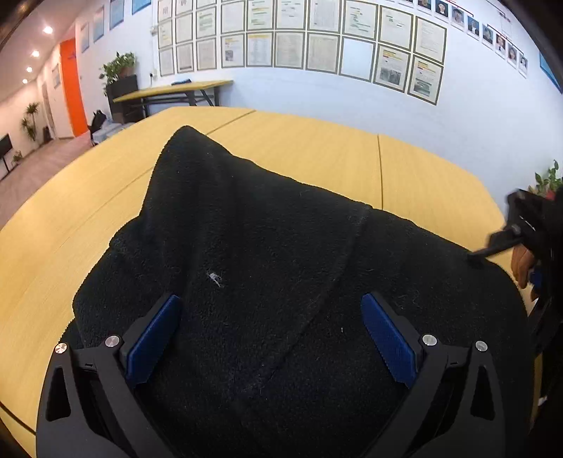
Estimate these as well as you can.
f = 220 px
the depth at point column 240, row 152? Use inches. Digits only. 13.9
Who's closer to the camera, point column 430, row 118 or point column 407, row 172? point column 407, row 172
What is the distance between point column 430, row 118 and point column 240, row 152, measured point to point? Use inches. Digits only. 56.4
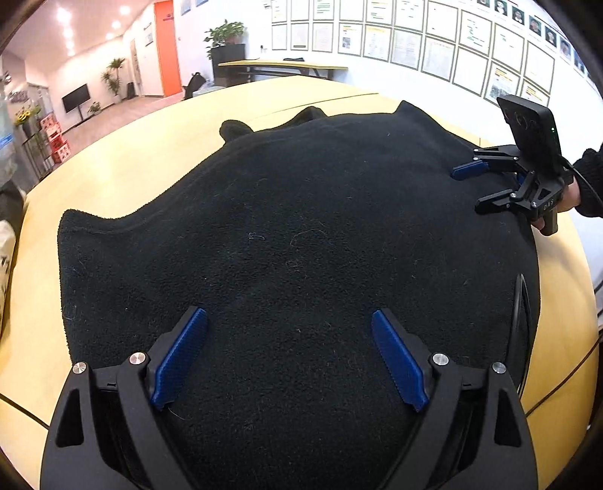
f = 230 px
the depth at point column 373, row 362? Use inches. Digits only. 4.1
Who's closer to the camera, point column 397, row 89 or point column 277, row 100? point column 277, row 100
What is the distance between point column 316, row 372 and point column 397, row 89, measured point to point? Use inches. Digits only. 75.8
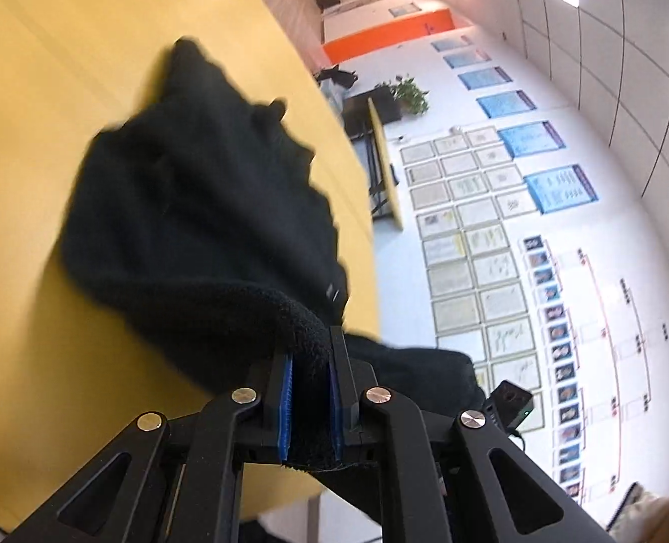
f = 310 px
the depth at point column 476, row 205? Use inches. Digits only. 84.8
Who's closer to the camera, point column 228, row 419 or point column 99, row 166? point column 228, row 419
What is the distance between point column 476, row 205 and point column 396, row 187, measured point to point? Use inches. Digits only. 27.8
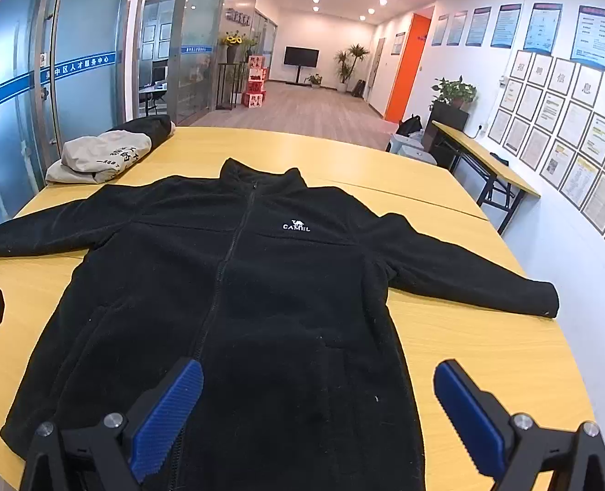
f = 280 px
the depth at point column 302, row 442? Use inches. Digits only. 9.0
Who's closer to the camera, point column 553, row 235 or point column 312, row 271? point column 312, row 271
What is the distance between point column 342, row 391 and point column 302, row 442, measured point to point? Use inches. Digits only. 3.0
